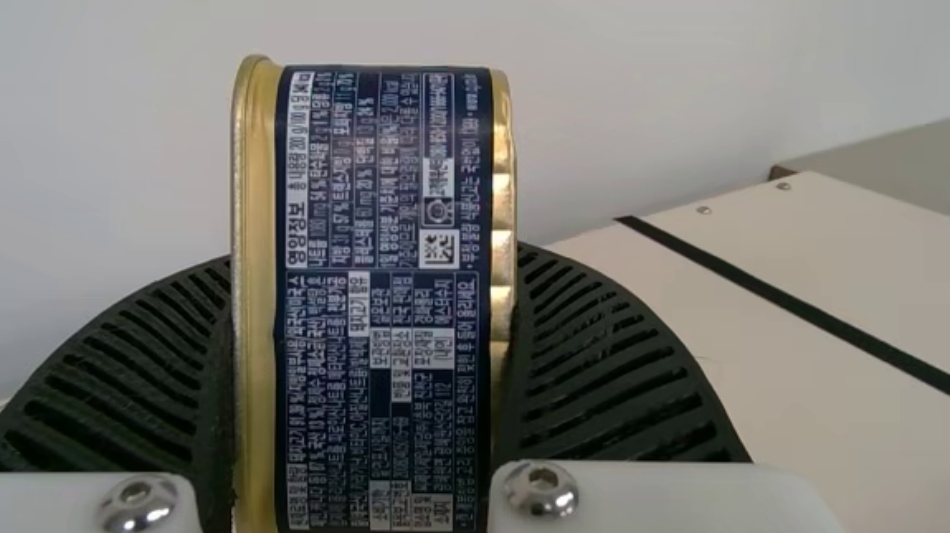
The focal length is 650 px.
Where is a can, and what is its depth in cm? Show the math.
Position in the image: (375, 174)
Opposite edges: (233, 306), (513, 306)
Span in the image = 513 - 233 = 280 px
True span: about 4.5 cm
Distance from the camera = focal length * true span / span in the image = 650 * 4.5 / 280 = 10.4 cm
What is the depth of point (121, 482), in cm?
6.8
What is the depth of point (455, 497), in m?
0.104
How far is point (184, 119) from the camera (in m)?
0.461
